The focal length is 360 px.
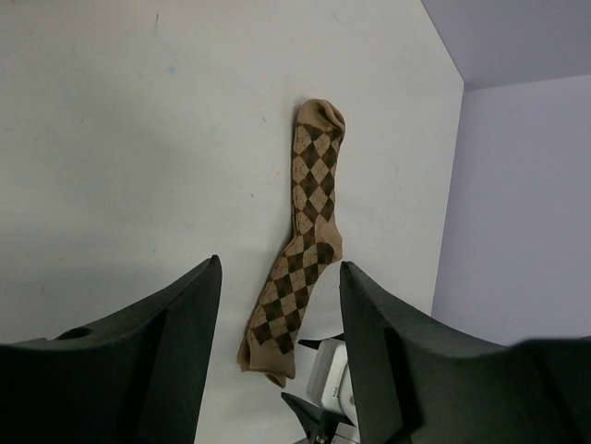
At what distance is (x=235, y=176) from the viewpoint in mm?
335

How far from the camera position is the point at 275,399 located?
16.19 inches

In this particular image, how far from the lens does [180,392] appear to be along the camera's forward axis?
99 millimetres

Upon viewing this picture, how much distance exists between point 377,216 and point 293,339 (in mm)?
245

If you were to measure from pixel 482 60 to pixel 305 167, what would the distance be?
0.590 metres

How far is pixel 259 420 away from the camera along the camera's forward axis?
39.4 centimetres

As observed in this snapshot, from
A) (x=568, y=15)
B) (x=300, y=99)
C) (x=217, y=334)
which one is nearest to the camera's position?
(x=217, y=334)

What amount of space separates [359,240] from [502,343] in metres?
0.461

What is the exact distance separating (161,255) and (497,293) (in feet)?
2.403

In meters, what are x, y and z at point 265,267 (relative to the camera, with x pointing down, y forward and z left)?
(0.045, 0.378, 0.030)

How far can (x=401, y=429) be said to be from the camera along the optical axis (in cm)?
7.1

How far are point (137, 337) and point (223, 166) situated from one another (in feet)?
0.862

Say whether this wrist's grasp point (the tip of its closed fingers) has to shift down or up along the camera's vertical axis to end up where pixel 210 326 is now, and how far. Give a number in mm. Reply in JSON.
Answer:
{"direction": "down", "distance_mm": 20}

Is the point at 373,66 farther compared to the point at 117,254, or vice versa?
the point at 373,66

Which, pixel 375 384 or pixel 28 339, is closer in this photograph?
pixel 375 384

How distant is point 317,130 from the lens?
400 mm

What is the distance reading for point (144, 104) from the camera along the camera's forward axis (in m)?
0.262

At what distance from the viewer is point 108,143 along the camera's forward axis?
24.5cm

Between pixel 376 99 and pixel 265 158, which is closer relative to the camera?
pixel 265 158

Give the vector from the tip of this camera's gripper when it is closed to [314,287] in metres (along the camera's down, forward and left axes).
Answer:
(0.060, 0.300, -0.031)

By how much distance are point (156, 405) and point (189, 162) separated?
0.784 ft

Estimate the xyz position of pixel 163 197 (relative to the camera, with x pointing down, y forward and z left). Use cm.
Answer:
(-2.1, 28.1, 10.1)

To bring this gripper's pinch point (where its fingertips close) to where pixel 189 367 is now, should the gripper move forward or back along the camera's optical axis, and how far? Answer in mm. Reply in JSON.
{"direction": "back", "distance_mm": 42}

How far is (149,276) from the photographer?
278mm

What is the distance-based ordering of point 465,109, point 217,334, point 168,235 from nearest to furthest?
point 168,235
point 217,334
point 465,109

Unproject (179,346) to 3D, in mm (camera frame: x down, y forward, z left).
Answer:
(33, 97, 31)

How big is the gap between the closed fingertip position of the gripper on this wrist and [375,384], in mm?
72
